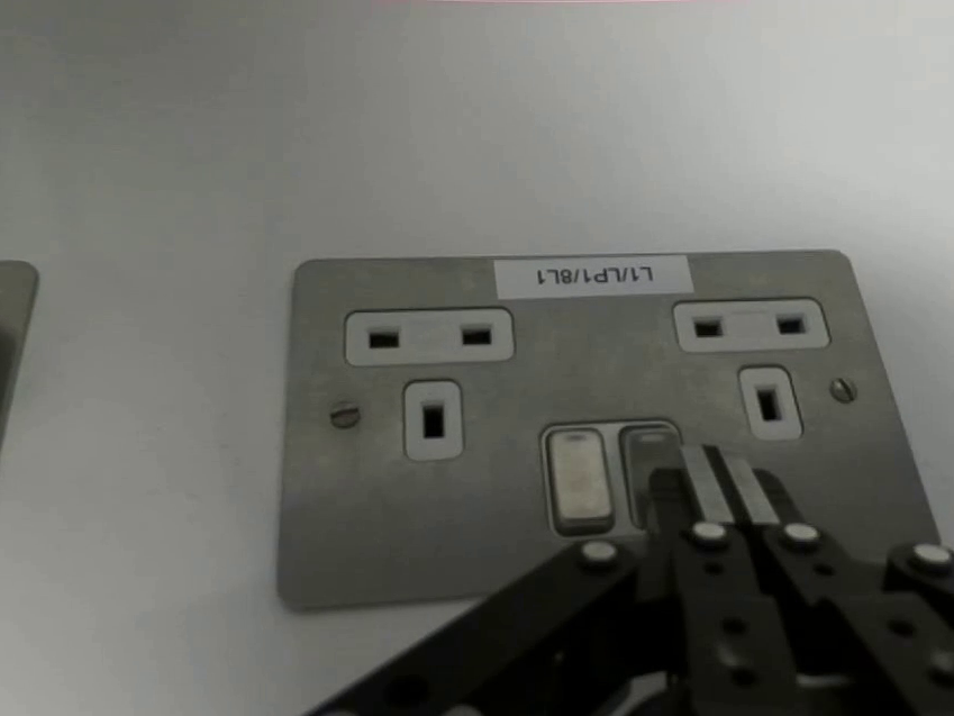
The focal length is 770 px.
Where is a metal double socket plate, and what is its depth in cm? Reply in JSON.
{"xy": [408, 529], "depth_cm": 16.6}
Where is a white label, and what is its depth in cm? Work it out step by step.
Pixel: (598, 277)
Endpoints: (497, 279), (690, 273)
Size in pixels = √((690 − 497)² + (279 − 273)²) = 193 px
Real size ≈ 5.1 cm
Distance = focal length × real size / size in pixels = 770 × 5.1 / 193 = 20.3 cm
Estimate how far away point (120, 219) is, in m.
0.194
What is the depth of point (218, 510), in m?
0.164
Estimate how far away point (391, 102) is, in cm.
21.9
